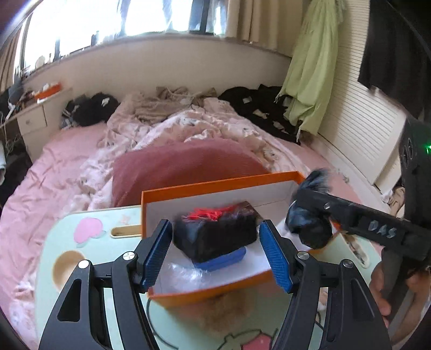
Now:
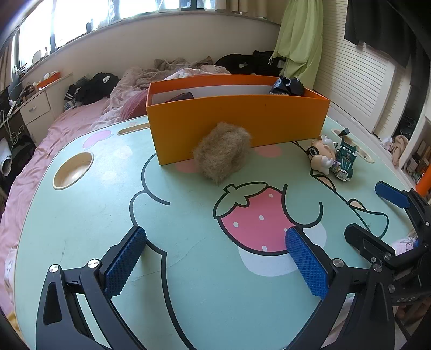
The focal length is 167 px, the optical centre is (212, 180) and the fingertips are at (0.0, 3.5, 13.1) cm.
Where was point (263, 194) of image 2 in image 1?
[255, 341]
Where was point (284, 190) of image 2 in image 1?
[274, 334]
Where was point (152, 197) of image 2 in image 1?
[161, 341]
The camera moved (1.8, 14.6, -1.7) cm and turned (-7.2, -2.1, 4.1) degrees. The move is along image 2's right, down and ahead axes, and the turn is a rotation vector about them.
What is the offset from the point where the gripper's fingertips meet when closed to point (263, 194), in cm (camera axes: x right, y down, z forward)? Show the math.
Match in image 1: (255, 341)
Lens distortion: too large to triangulate
Estimated depth ≈ 14.9 cm
Right of the camera ≈ 4.7 cm
Down from the camera ≈ 1.3 cm
From the fingertips = (right, down, depth) - fingertips = (4.7, 1.3, 14.9) - (0.0, 3.5, 13.1) = (4.7, -2.2, 1.8) cm
Would closing now pinch that exact spot? no
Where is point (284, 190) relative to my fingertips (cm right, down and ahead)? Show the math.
Match in image 1: (274, 334)
Lens distortion: too large to triangulate
Estimated depth ≈ 15.3 cm
Right of the camera ≈ 7.1 cm
Down from the camera ≈ 1.0 cm
From the fingertips = (right, down, depth) - fingertips = (7.1, 1.0, 15.3) - (0.0, 3.5, 13.1) = (7.1, -2.5, 2.2) cm
Would closing now pinch that exact spot? no
